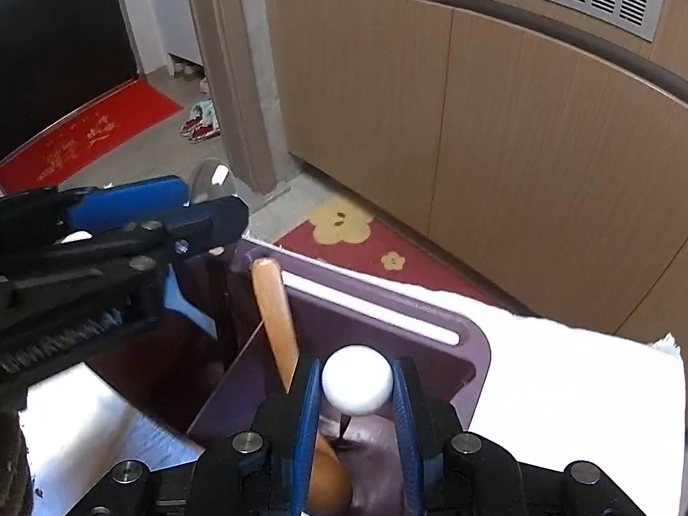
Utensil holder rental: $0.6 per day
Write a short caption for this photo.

Robot gripper holding a white-ended utensil

Give an estimate of the distance between the thing at (277, 322) and the white ball-ended utensil at (356, 378). Give it in centimetres.

~6.7 centimetres.

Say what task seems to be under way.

Gripping a utensil at a purple holder

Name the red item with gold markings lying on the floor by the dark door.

A doormat

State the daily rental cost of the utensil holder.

The utensil holder costs $0.6 per day to rent.

How wide is the white ball-ended utensil at (356, 378), so I know how far to open the claw, in centimetres?

~2.0 centimetres.

